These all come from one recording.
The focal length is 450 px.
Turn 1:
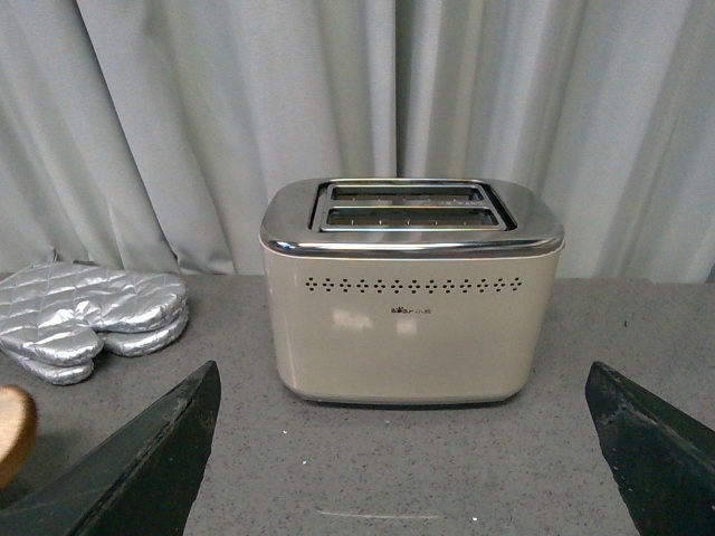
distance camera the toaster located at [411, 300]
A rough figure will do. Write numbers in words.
thirty-six centimetres
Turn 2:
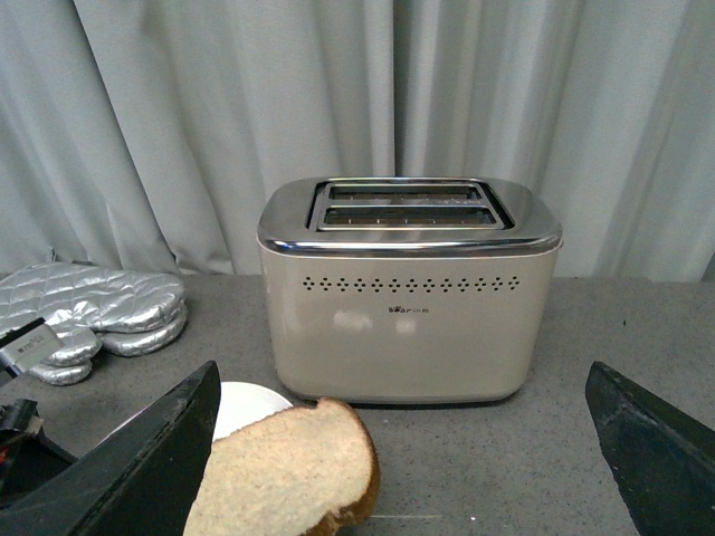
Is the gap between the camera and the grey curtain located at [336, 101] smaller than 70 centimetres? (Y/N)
Y
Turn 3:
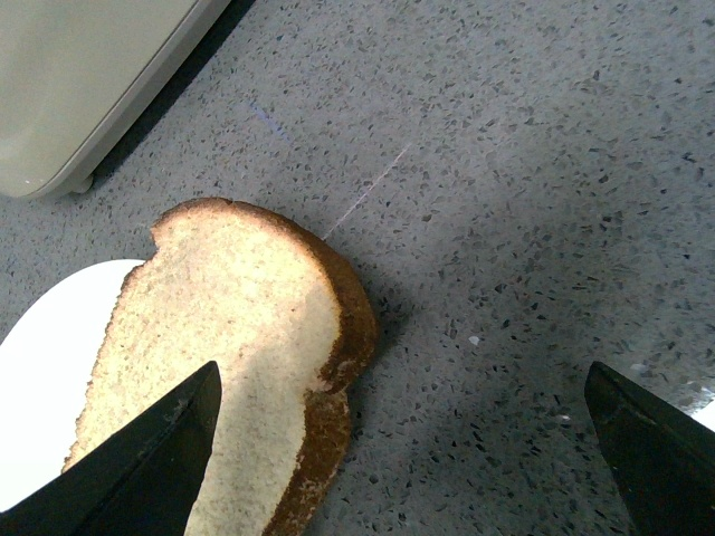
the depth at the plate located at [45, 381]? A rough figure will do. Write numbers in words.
twenty-one centimetres
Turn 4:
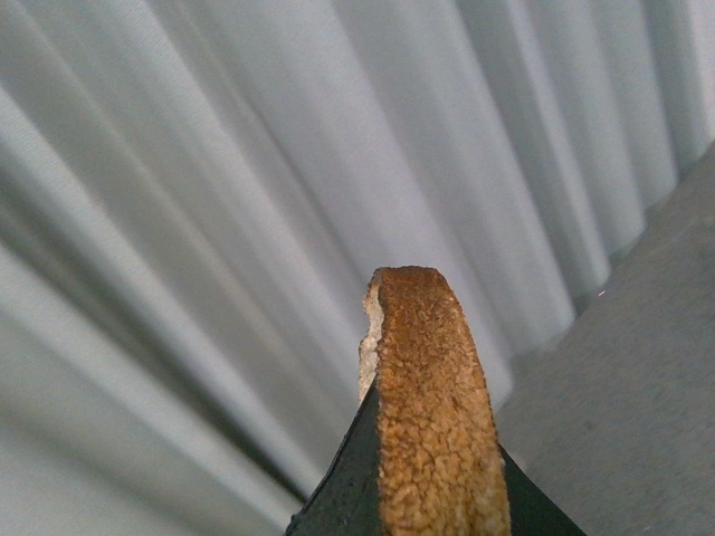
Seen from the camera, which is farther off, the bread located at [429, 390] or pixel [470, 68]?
pixel [470, 68]
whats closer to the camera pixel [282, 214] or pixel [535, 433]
pixel [282, 214]
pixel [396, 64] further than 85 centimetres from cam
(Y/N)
N
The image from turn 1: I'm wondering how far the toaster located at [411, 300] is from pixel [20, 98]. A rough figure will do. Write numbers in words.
fifty-two centimetres
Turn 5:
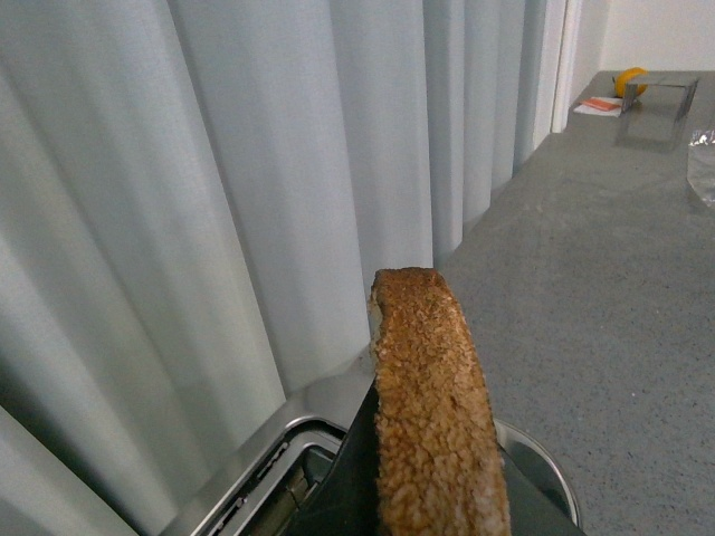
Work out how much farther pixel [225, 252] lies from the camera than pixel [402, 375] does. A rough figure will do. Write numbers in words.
twenty-four centimetres
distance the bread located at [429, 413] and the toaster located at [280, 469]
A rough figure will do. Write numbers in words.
seventeen centimetres
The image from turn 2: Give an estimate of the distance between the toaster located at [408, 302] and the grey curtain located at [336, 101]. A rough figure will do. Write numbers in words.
twenty-nine centimetres
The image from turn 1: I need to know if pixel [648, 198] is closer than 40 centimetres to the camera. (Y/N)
N
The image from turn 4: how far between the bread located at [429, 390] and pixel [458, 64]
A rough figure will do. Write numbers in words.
forty-seven centimetres
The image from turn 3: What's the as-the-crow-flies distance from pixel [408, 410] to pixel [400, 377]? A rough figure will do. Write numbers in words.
one centimetre
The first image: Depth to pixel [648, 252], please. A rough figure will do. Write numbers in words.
sixty-five centimetres
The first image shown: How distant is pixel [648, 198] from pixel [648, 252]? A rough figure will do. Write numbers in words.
ten centimetres
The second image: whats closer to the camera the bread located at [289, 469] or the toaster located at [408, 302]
the bread
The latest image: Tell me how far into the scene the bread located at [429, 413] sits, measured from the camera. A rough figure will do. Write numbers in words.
seven centimetres
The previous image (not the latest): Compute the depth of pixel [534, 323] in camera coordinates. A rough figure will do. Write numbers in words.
sixty-four centimetres
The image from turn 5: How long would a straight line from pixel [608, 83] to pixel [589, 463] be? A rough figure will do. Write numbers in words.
one hundred seventeen centimetres
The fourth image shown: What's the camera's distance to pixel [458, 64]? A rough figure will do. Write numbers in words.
forty-six centimetres
